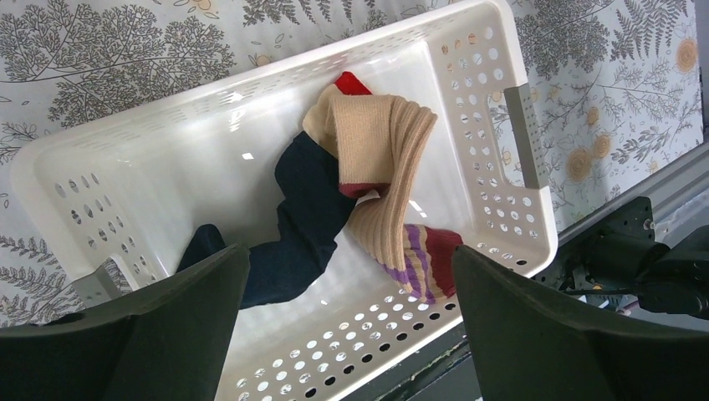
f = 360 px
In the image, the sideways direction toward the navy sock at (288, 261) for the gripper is left.
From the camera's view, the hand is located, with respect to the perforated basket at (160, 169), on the right.
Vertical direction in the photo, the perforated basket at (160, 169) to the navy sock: down.
